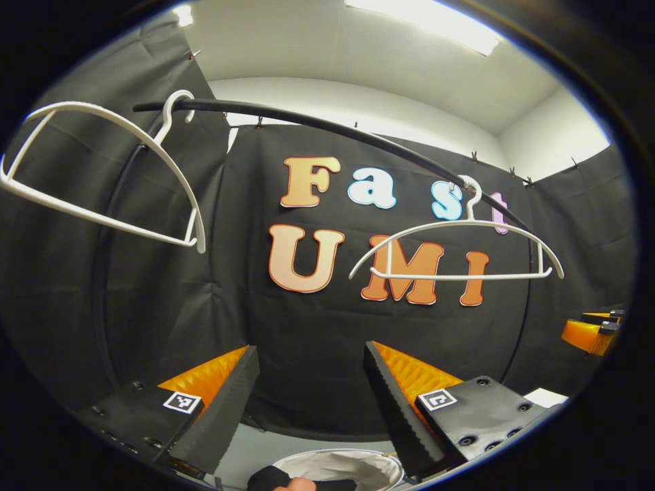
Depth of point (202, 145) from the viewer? Looks like 77.6 centimeters.
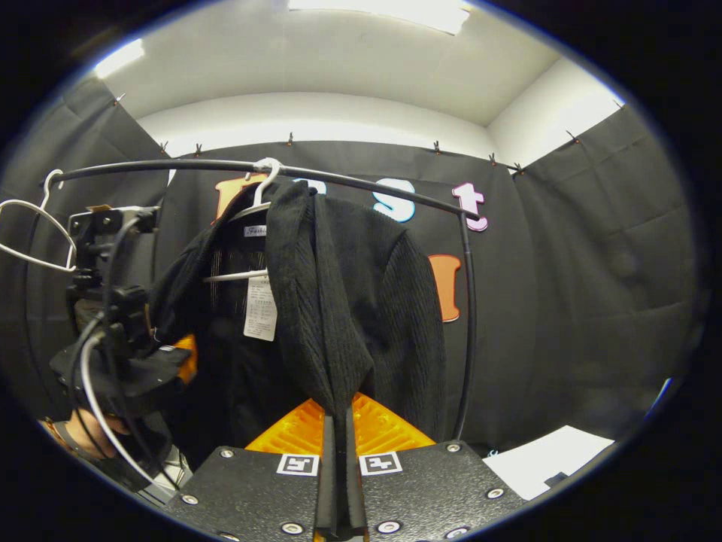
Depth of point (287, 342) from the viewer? Looks like 12.9 centimeters.
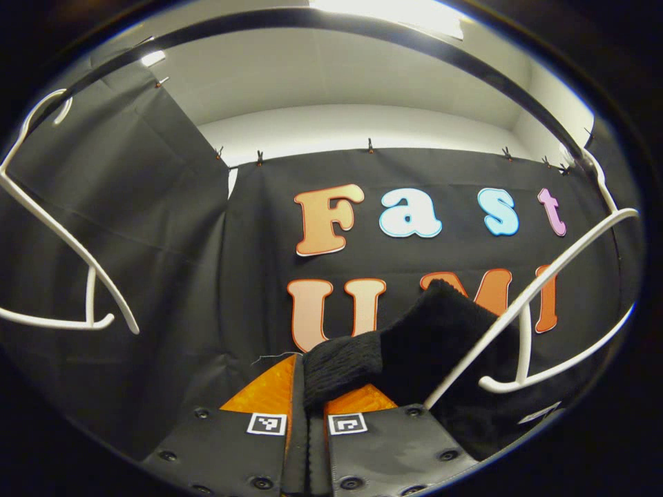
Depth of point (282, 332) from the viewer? Looks like 71.3 centimeters.
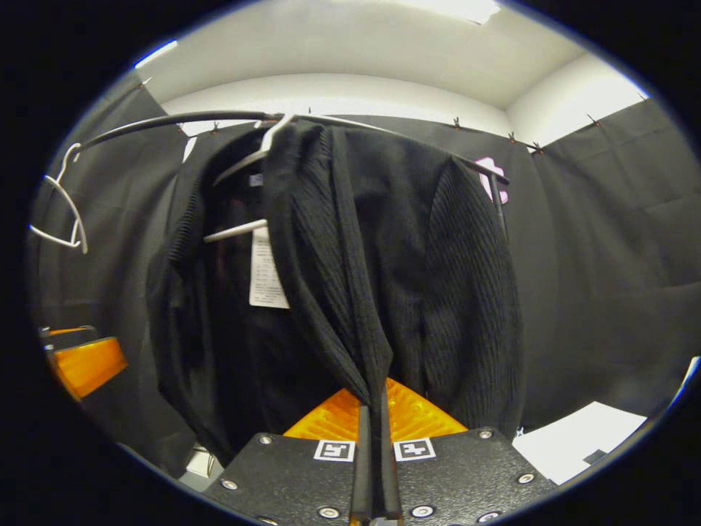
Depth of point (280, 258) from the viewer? Looks like 12.5 centimeters.
